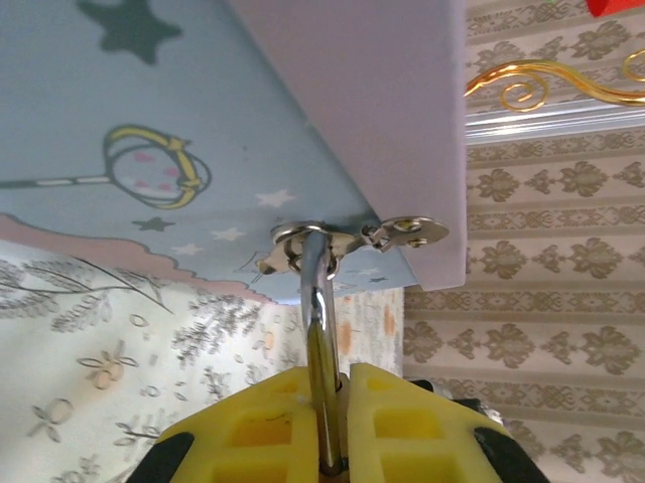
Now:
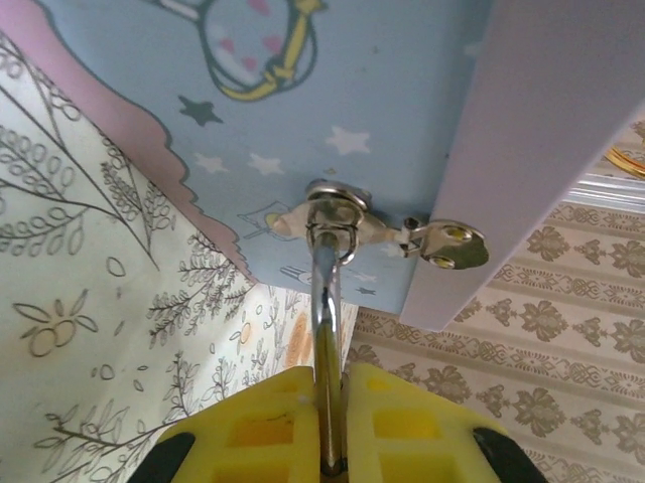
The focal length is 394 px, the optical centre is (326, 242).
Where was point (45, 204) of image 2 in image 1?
[80, 296]
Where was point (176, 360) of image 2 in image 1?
[207, 373]
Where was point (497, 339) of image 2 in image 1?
[550, 287]
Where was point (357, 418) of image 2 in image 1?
on the gripper
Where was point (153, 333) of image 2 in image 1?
[181, 358]
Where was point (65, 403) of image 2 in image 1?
[128, 415]
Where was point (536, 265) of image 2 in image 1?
[576, 204]
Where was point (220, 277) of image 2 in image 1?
[229, 304]
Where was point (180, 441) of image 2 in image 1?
on the gripper
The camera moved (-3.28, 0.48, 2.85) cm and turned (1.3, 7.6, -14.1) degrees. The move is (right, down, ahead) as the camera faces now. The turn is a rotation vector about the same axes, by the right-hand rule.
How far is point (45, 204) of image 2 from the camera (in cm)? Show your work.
In image 1: (80, 296)
Lens distortion: small
With the camera's turn undone = (80, 296) rotated by (-1.3, -7.6, 14.1) degrees = (-8, 236)
Parallax in x = -8 − 45 = -53 px
Pixels from centre = -8 − 326 = -334 px
Depth = (focal length × move right − pixels from centre × move ahead) ÷ parallax = (394 × (-3.28) − (-334) × 2.85) ÷ (-53) = (-1292.32 − (-951.9)) ÷ (-53) = -340.42 ÷ (-53) = 6.4 cm
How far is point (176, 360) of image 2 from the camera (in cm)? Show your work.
In image 1: (207, 373)
Lens distortion: small
With the camera's turn undone = (207, 373) rotated by (-1.3, -7.6, 14.1) degrees = (115, 349)
Parallax in x = 115 − 176 = -61 px
Pixels from centre = 115 − 326 = -211 px
Depth = (focal length × move right − pixels from centre × move ahead) ÷ parallax = (394 × (-3.28) − (-211) × 2.85) ÷ (-61) = (-1292.32 − (-601.35)) ÷ (-61) = -690.97 ÷ (-61) = 11.3 cm
